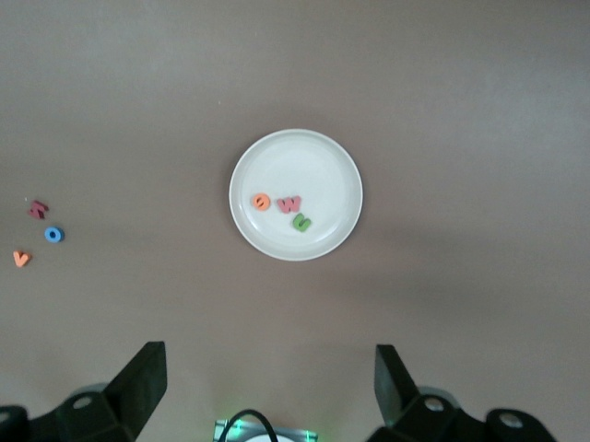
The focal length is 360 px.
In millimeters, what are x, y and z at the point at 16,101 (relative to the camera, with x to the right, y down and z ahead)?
(-411, -177, 517)

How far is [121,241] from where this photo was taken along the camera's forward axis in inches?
22.57

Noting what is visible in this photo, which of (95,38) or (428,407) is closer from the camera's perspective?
(428,407)

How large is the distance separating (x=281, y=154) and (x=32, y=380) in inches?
24.03

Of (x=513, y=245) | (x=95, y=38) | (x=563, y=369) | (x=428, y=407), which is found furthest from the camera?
(x=563, y=369)

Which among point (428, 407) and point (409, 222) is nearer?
point (428, 407)

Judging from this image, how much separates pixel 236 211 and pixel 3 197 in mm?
369

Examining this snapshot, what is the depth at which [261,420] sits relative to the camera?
655 mm

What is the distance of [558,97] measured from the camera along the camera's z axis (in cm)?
51.6

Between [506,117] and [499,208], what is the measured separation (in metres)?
0.14

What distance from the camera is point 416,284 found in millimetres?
591

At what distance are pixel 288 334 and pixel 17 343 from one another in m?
0.48

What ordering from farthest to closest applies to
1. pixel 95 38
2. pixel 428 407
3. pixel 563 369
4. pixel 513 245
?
pixel 563 369 → pixel 513 245 → pixel 95 38 → pixel 428 407

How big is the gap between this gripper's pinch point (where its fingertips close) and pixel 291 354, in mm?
494

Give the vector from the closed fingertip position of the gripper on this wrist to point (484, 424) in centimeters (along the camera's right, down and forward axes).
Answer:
(6.4, -0.2, -6.3)

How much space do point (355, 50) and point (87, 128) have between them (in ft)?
1.34

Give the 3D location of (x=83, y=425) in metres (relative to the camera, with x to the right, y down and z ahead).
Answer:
(-0.058, 0.055, 0.096)

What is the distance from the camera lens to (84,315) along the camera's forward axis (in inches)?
23.93

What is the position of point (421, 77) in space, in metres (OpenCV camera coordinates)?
(0.179, -0.208, 0.509)

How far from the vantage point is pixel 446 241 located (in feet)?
1.88

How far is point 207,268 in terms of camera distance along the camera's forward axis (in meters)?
0.58

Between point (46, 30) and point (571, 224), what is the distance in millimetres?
836

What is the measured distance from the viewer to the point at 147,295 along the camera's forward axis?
59.8cm

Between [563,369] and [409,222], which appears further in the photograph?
[563,369]

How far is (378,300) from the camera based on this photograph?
60.0 cm

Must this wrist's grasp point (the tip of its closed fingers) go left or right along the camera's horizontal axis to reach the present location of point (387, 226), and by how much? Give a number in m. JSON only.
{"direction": "right", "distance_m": 0.154}

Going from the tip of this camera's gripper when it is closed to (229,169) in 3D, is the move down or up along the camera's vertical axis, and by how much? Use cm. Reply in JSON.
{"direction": "up", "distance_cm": 14.0}
